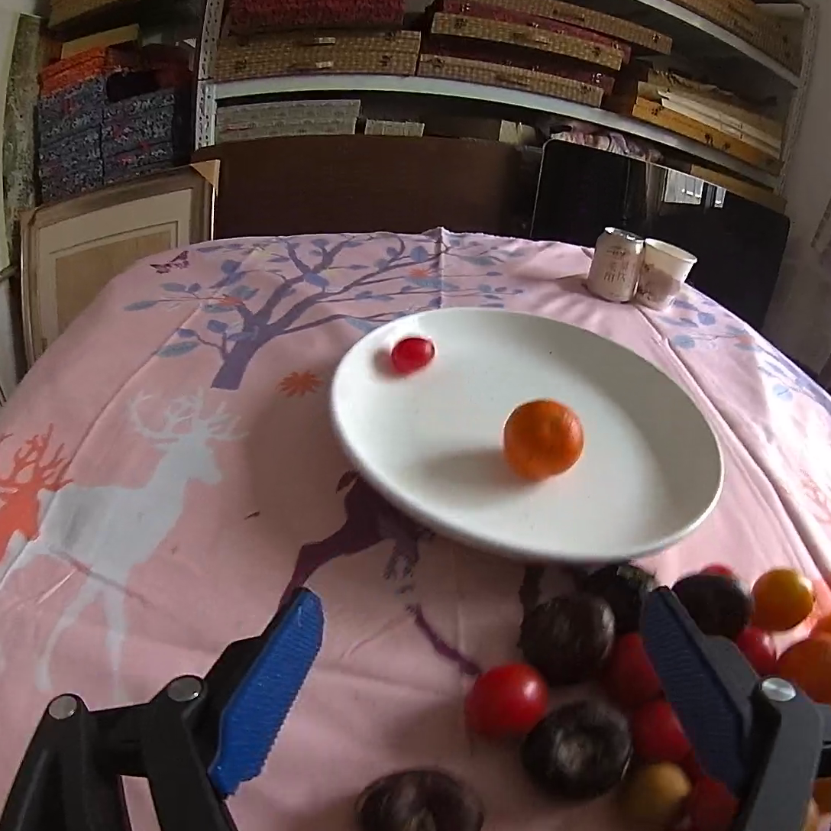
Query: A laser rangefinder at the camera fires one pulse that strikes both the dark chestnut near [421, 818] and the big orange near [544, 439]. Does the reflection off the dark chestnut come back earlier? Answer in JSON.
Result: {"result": "yes"}
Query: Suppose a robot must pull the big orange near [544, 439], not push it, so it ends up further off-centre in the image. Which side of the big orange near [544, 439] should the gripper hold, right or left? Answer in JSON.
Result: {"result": "right"}
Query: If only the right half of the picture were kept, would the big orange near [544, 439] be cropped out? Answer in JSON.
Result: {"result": "no"}
